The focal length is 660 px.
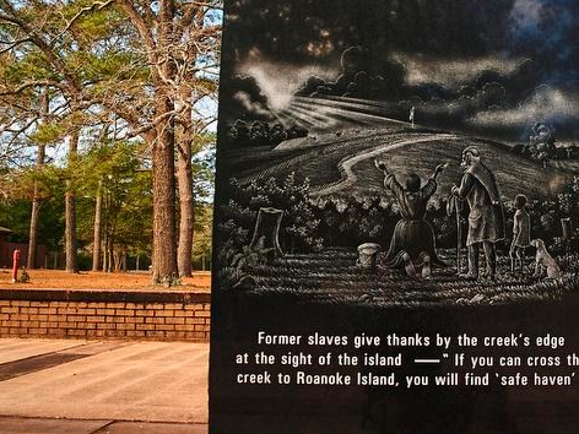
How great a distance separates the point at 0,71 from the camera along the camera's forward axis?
66.6 feet

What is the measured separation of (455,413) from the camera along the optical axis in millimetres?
2626

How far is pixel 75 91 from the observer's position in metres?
15.8

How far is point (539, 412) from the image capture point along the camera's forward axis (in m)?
2.57

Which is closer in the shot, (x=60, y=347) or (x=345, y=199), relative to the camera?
(x=345, y=199)

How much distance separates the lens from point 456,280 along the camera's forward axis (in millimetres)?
2651

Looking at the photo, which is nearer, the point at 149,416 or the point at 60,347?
the point at 149,416

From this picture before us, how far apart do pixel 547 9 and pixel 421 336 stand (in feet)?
4.88

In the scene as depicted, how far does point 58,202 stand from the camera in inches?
2012

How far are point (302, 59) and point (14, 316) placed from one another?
30.1 feet

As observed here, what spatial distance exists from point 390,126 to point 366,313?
30.7 inches

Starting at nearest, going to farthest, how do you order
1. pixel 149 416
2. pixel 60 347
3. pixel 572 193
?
pixel 572 193
pixel 149 416
pixel 60 347

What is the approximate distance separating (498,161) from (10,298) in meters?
9.70

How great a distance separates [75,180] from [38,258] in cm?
2444

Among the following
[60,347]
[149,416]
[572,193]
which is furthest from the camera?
[60,347]

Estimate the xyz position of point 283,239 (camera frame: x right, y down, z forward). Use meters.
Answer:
(0.00, 0.09, 2.79)

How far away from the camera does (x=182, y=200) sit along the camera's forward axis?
23092 millimetres

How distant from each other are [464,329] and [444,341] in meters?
0.09

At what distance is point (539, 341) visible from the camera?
8.47 ft

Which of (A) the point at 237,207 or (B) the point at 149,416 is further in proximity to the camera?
(B) the point at 149,416

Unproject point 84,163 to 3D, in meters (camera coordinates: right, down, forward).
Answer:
(-7.74, -2.17, 27.74)

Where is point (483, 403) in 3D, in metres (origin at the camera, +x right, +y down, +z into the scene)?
(0.79, 0.75, 2.61)

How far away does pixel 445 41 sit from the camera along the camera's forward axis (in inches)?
107
